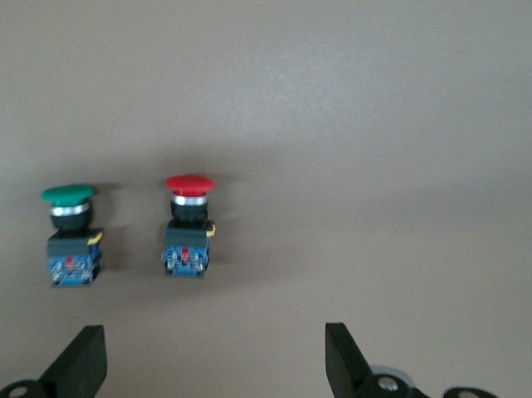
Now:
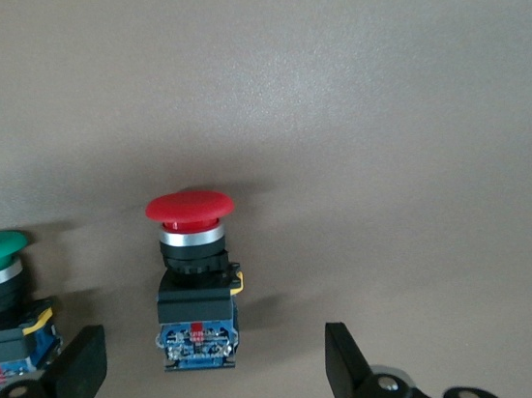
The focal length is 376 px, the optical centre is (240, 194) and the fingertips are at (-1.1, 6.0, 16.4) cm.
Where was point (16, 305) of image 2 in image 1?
[83, 228]
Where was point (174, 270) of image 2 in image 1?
[176, 217]
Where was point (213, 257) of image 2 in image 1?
[199, 213]
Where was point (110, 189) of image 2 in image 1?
[144, 168]
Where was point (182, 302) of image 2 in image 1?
[179, 235]
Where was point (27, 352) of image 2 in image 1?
[88, 252]
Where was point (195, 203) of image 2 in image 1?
[193, 182]
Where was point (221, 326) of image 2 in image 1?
[198, 251]
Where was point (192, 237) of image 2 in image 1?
[189, 200]
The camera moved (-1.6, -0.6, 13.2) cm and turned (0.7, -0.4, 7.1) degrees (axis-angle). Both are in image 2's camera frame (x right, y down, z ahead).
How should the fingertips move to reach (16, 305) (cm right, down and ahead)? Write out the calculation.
Same point in image 1: (83, 228)
Lens distortion: small
With the camera's turn undone = (83, 228) rotated by (-0.7, 0.4, -7.1) degrees = (92, 251)
Parallax in x = 92 - 16 = 76 px
Pixels from centre = 92 - 240 = -148 px
Depth = (focal length * move right - pixels from centre * move ahead) / parallax = (376 * (-1.6) - (-148) * 13.2) / 76 = (-601.6 - (-1953.6)) / 76 = 1352 / 76 = 17.8 cm
Right of the camera = (x - centre x) * depth / focal length = (16 - 240) * 17.8 / 376 = -10.6 cm
Down from the camera = (y - centre y) * depth / focal length = (305 - 194) * 17.8 / 376 = 5.3 cm
Offset = (right, down, depth) - fingertips = (-10.6, 5.3, 17.8) - (-1.1, 6.0, 16.4) = (-9.5, -0.7, 1.4) cm
Between the fingers? no
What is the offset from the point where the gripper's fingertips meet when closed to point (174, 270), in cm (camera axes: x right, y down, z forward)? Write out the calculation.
Same point in image 1: (176, 217)
Lens distortion: small
With the camera's turn undone = (176, 217) rotated by (-0.7, 0.4, -7.1) degrees = (182, 229)
Parallax in y = 229 - 270 = -41 px
Pixels from centre = 229 - 194 = 35 px
Depth = (focal length * move down - pixels from centre * move ahead) / parallax = (376 * (-0.6) - 35 * 13.2) / (-41) = (-225.6 - 462) / (-41) = -687.6 / (-41) = 16.8 cm
Right of the camera = (x - centre x) * depth / focal length = (174 - 240) * 16.8 / 376 = -2.9 cm
Down from the camera = (y - centre y) * depth / focal length = (270 - 194) * 16.8 / 376 = 3.4 cm
Offset = (right, down, depth) - fingertips = (-2.9, 3.4, 16.8) - (-1.1, 6.0, 16.4) = (-1.8, -2.6, 0.4) cm
Between the fingers? no
